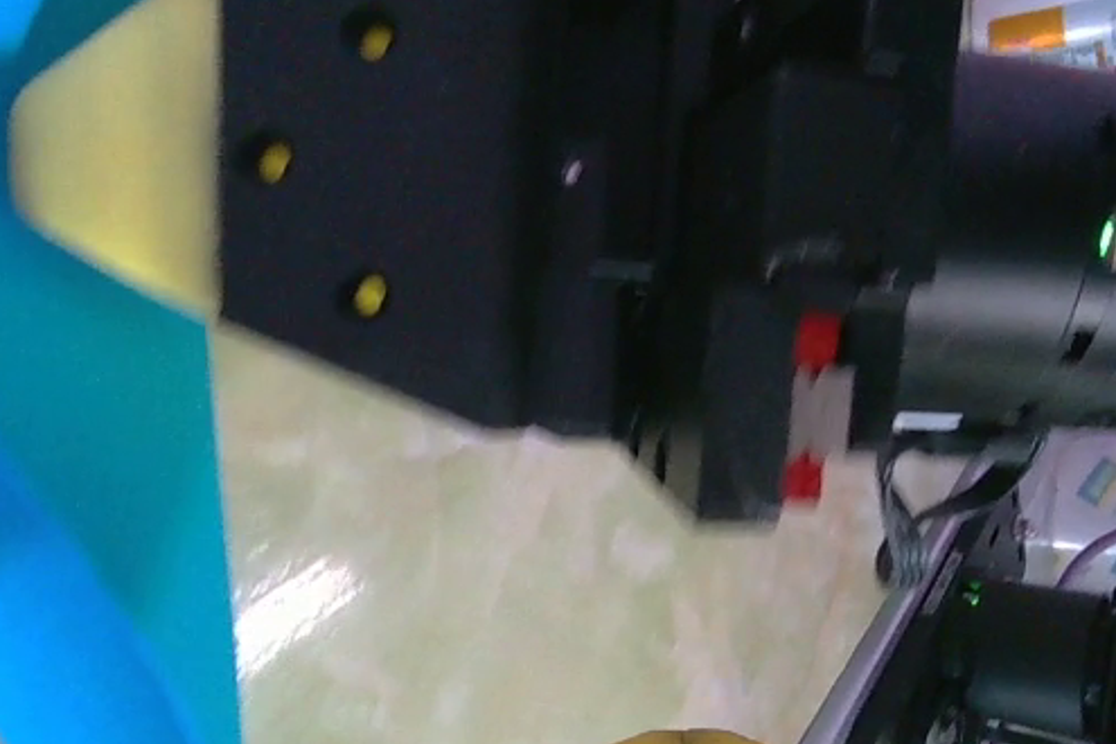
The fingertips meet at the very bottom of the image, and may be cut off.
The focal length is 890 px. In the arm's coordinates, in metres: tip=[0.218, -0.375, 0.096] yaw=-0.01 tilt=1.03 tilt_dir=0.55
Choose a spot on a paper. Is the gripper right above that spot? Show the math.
Paper: at (113, 648)
Where the gripper would land: (268, 610)
Gap right in the picture: about -0.024 m
Gap up in the picture: about -0.002 m
Picture right, in the arm's axes = (cos(yaw), sin(yaw)) = (cos(-0.01), sin(-0.01)) = (1.000, -0.010)
Picture up, in the arm's axes = (-sin(yaw), cos(yaw)) = (0.010, 1.000)
Move = gap right * picture right + gap up * picture up = -0.024 * (1.000, -0.010) + (-0.002) * (0.010, 1.000) = (-0.024, -0.002) m
Goal = tip + move = (0.218, -0.375) + (-0.024, -0.002) = (0.194, -0.377) m
Distance to move = sqrt((-0.024)^2 + (-0.002)^2) = 0.024 m
Lined up (within 0.02 m)? 0.024 >= 0.02, so no
